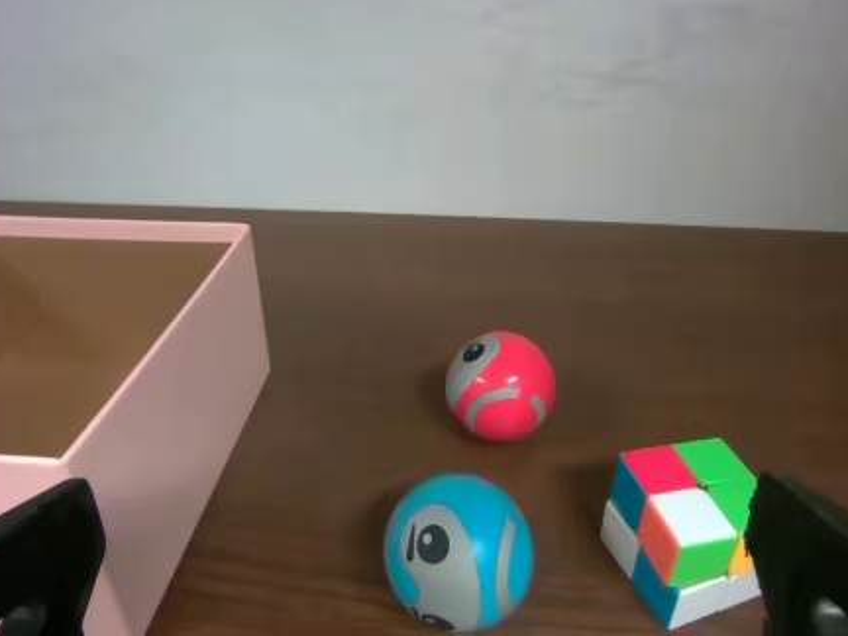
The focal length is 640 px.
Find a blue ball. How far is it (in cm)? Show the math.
Pixel: (460, 536)
Edges: (385, 552), (532, 552)
Size in the image = 532 − 385 = 147 px
Actual size ≈ 5.7 cm
Depth = focal length × actual size ÷ size in the image = 640 × 5.7 ÷ 147 = 24.8 cm
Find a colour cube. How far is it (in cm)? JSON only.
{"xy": [678, 505], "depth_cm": 25.2}
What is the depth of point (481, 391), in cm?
32.8
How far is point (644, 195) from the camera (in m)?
0.612
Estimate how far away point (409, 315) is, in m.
0.472
